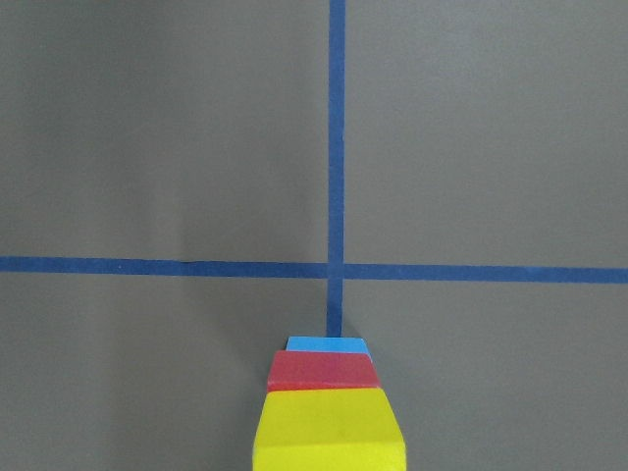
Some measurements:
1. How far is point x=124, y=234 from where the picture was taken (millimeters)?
288 mm
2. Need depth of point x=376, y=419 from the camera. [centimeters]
18.5 cm
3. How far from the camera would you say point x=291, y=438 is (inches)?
6.8 in
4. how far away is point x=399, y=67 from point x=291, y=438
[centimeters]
22.2 cm
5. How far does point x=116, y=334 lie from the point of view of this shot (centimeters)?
29.1 cm
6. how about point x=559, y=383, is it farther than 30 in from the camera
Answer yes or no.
no
